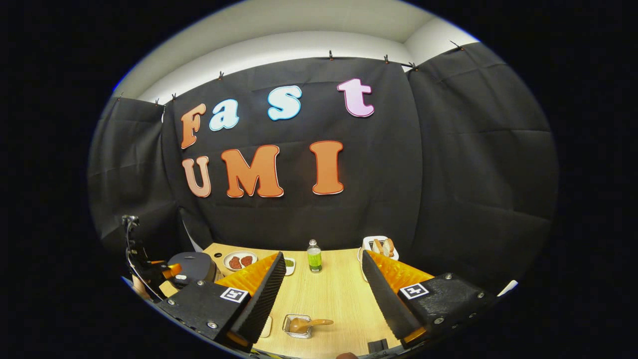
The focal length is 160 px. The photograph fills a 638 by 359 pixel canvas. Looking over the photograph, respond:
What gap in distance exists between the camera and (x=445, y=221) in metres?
0.618

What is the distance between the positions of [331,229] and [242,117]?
0.898 metres

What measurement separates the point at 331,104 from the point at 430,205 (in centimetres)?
82.5

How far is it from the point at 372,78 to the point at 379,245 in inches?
39.88

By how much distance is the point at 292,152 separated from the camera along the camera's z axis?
806 mm

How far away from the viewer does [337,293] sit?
1.612 ft

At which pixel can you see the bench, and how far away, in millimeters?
(329, 294), 489 millimeters

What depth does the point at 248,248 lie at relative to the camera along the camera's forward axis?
2.973ft

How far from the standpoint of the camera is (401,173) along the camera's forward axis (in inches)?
31.47

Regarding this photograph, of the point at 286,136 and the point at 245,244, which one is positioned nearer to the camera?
the point at 286,136

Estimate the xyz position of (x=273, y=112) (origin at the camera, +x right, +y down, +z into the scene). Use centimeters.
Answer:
(-25.6, -43.6, 76.7)

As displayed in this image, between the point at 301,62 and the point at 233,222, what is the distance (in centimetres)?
123.5

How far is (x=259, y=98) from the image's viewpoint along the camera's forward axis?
0.752 metres

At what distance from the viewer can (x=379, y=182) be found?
32.04 inches

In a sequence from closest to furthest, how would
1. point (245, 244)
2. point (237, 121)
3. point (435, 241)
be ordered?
point (435, 241), point (237, 121), point (245, 244)

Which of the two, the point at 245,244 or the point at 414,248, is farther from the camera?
the point at 245,244

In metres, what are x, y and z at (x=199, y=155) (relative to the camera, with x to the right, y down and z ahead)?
(-0.811, -0.211, 0.828)

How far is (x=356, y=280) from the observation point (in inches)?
22.10
